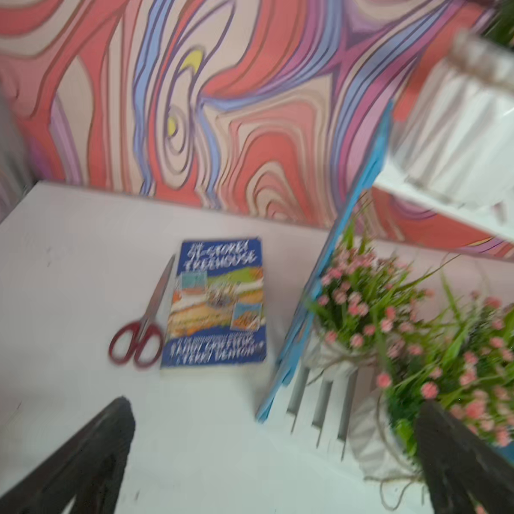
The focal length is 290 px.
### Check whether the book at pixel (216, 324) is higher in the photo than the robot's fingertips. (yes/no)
Yes.

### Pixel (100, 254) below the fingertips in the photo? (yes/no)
No.

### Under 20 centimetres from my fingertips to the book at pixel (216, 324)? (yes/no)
No.

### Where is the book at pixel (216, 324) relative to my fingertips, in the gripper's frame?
Left 7.2 centimetres, down 16.6 centimetres and forward 24.2 centimetres.

